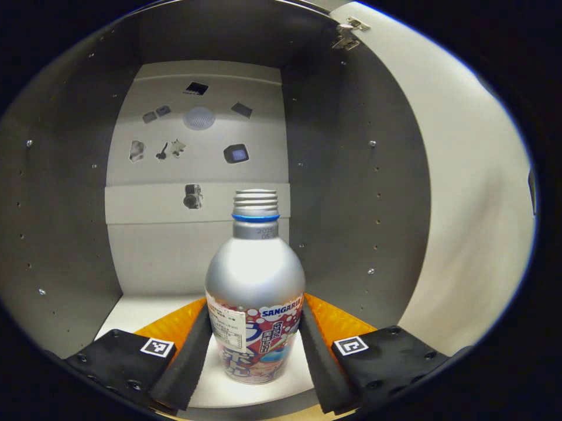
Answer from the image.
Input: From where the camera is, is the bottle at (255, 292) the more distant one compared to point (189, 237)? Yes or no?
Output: no
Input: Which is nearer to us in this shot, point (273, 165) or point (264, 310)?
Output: point (264, 310)
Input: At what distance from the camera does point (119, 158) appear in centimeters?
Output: 21.4 cm
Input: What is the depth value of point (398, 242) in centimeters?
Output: 14.8 cm
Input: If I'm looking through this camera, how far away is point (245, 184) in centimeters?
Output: 30.3 cm
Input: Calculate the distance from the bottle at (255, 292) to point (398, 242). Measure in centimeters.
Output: 14.0 cm
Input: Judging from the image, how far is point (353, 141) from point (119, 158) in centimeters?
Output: 35.7 cm
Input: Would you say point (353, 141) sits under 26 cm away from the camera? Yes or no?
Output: yes
